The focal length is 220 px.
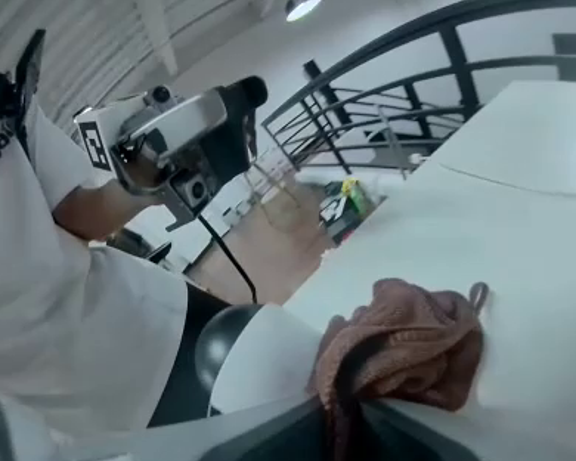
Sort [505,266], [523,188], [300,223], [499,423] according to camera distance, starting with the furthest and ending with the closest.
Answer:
[300,223] > [523,188] > [505,266] > [499,423]

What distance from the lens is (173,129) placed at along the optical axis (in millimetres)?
200

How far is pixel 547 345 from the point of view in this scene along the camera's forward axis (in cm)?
6.4

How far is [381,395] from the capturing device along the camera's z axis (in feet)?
0.243

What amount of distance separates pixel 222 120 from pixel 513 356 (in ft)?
0.960

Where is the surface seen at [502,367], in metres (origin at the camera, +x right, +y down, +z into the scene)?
(0.128, 0.078, 0.077)

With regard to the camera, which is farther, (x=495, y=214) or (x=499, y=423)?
(x=495, y=214)

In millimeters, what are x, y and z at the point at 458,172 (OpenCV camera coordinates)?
(206, -85, 231)

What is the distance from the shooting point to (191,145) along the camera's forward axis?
0.758ft

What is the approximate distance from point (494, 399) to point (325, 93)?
3.995 m

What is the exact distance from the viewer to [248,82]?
219mm

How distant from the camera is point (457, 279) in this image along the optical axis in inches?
5.62

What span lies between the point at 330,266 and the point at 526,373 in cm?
22.4

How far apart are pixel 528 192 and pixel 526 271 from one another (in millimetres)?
98

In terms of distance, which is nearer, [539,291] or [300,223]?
[539,291]

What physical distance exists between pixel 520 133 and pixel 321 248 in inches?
66.95

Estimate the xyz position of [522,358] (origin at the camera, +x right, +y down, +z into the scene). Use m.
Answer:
(0.139, 0.071, 0.072)

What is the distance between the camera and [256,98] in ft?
0.735

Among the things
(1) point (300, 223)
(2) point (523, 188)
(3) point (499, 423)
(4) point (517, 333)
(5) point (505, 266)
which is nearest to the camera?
(3) point (499, 423)

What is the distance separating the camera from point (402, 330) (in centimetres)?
8.4

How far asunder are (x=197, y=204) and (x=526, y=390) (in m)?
0.320

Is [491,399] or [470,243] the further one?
[470,243]

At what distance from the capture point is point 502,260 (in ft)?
0.407
